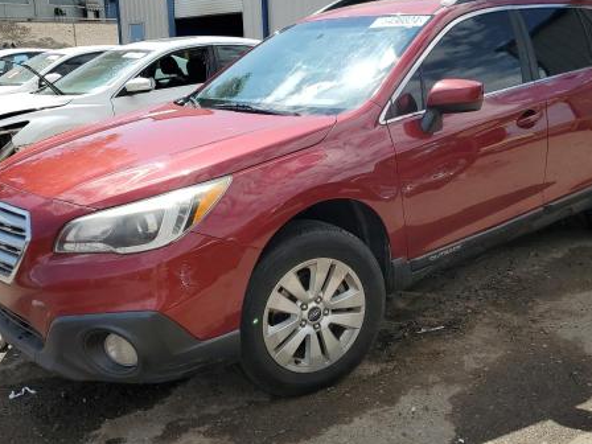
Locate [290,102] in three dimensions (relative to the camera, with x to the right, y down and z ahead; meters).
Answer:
(-0.03, -0.62, 3.37)

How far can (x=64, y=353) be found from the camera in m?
2.61

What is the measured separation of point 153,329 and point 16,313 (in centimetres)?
66

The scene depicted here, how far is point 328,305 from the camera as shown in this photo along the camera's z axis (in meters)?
2.94

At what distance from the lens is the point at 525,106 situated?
367 cm

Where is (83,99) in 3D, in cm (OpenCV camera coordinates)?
(-210, -122, 665)

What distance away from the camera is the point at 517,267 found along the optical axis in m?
4.38

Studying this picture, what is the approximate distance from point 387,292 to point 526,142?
1240 millimetres

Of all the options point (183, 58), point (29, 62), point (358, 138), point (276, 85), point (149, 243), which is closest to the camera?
point (149, 243)

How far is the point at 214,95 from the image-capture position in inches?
154

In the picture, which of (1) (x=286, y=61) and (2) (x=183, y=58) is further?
(2) (x=183, y=58)

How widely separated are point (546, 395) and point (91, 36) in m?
34.7

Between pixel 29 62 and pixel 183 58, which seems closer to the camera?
pixel 183 58

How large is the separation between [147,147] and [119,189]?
470 millimetres

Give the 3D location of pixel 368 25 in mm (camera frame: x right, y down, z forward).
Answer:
(406, -1108, 3651)

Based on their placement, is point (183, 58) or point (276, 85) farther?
point (183, 58)

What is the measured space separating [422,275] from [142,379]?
4.89 ft

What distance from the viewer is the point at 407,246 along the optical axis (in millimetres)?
3235

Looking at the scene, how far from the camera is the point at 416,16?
3478mm

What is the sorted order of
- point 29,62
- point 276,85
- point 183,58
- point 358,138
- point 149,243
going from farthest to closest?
point 29,62 → point 183,58 → point 276,85 → point 358,138 → point 149,243

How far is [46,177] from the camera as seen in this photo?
291cm

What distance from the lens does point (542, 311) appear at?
373 centimetres

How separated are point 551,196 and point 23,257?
2995 millimetres
